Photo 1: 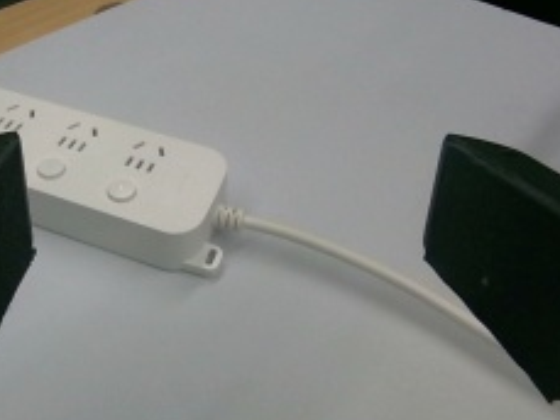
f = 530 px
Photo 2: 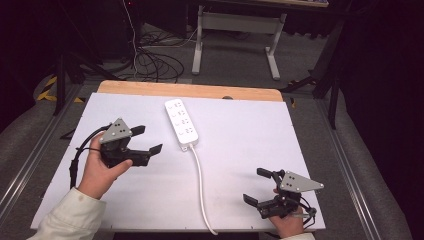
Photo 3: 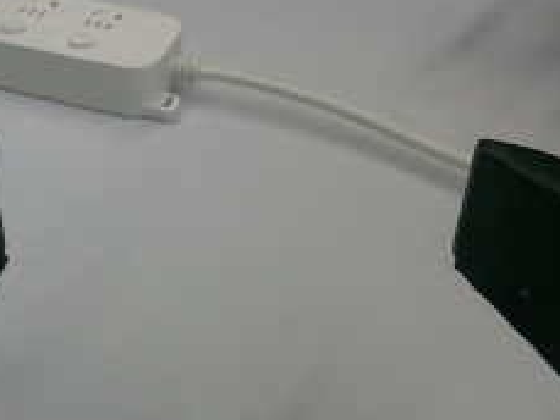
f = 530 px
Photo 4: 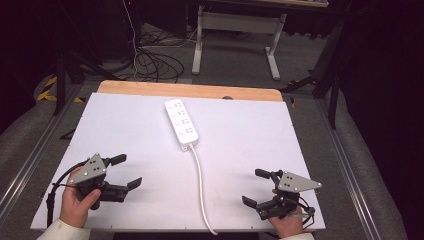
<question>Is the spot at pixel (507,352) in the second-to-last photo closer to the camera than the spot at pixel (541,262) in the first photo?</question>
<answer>No.</answer>
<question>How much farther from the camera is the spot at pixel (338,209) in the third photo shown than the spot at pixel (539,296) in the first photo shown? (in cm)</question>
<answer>16.7</answer>
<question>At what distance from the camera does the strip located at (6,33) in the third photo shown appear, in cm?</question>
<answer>26.6</answer>
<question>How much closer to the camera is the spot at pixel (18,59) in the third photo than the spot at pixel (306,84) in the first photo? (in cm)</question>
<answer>14.5</answer>
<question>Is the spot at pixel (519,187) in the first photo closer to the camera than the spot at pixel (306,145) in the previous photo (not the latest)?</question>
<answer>Yes.</answer>
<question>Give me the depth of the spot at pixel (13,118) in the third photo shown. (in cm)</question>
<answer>26.5</answer>
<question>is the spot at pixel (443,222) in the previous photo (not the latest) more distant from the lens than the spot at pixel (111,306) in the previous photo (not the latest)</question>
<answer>Yes.</answer>
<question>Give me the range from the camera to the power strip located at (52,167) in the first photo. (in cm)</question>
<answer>26.9</answer>
